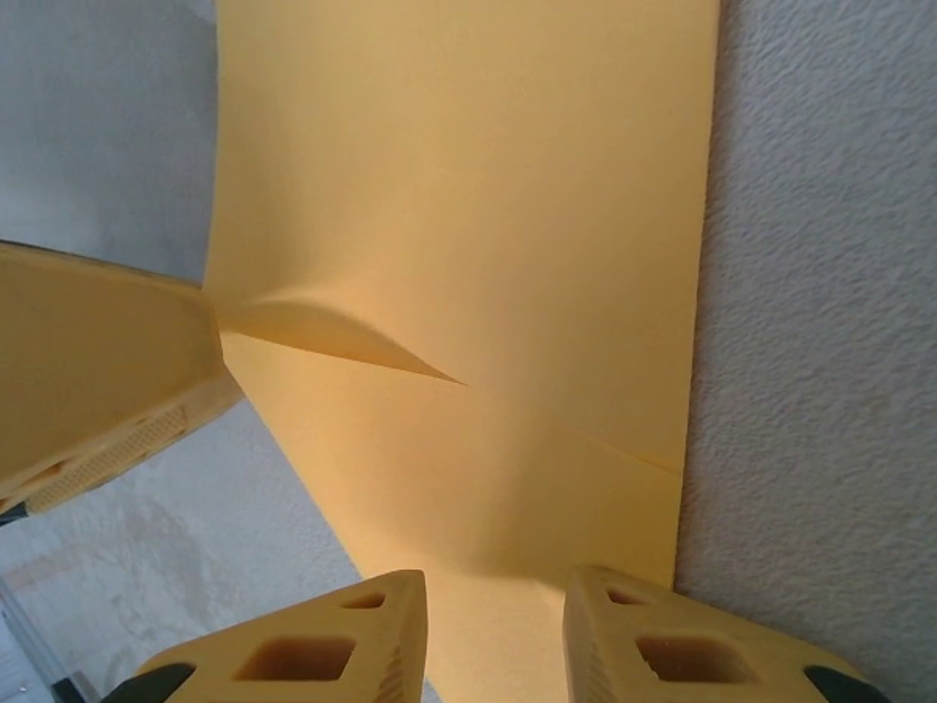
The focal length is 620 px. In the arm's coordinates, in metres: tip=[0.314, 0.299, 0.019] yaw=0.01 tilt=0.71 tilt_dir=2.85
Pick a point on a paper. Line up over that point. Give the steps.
Paper: pixel (452, 275)
Spot straight below the gripper: (528, 575)
Gap right in the picture ≈ -0.015 m
Gap up in the picture ≈ 0.047 m
Picture right, in the arm's axes = (cos(yaw), sin(yaw)) = (cos(0.01), sin(0.01)) = (1.000, 0.010)
Picture up, in the arm's axes = (-sin(yaw), cos(yaw)) = (-0.010, 1.000)
Move = gap right × picture right + gap up × picture up = -0.015 × (1.000, 0.010) + 0.047 × (-0.010, 1.000) = (-0.015, 0.047) m
Goal = tip + move = (0.314, 0.299) + (-0.015, 0.047) = (0.299, 0.346) m
Length of the move = √((-0.015)² + 0.047²) = 0.049 m
Already lined up (within 0.02 m)? 0.049 ≥ 0.02, so no
